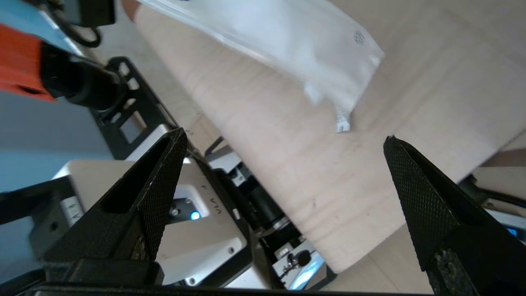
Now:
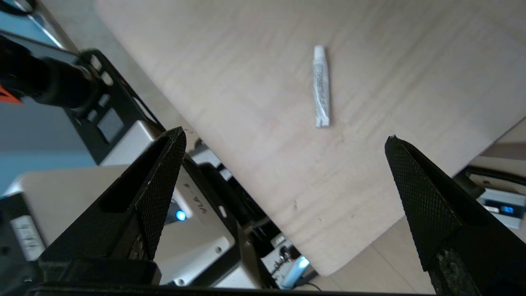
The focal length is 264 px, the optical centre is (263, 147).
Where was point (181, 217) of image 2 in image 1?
[195, 217]
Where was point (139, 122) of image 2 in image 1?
[162, 126]
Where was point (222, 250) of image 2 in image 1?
[234, 250]
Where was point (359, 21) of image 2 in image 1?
[378, 41]
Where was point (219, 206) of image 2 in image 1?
[233, 209]
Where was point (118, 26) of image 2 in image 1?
[155, 36]
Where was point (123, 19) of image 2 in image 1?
[159, 30]
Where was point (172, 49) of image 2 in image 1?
[205, 59]
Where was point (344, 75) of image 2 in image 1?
[364, 87]
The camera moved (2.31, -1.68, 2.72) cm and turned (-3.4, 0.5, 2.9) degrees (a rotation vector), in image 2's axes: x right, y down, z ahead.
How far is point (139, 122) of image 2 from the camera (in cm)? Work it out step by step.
In image 1: (162, 126)
Lens distortion: small
With the camera's turn undone = (162, 126) rotated by (3.4, -0.5, -2.9) degrees = (157, 115)
Shift in x = 157 − 139 = 18 px
Pixels from centre = 157 − 263 = -106 px
Depth = (focal length × move right − pixels from centre × move ahead) ÷ shift = (264 × 2.31 − (-106) × 2.72) ÷ 18 = (609.84 − (-288.32)) ÷ 18 = 898.16 ÷ 18 = 49.9 cm
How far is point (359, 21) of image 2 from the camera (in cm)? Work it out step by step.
In image 1: (378, 41)
Lens distortion: small
With the camera's turn undone = (378, 41) rotated by (3.4, -0.5, -2.9) degrees = (372, 17)
Shift in x = 372 − 359 = 13 px
Pixels from centre = 372 − 263 = 109 px
Depth = (focal length × move right − pixels from centre × move ahead) ÷ shift = (264 × 2.31 − 109 × 2.72) ÷ 13 = (609.84 − 296.48) ÷ 13 = 313.36 ÷ 13 = 24.1 cm
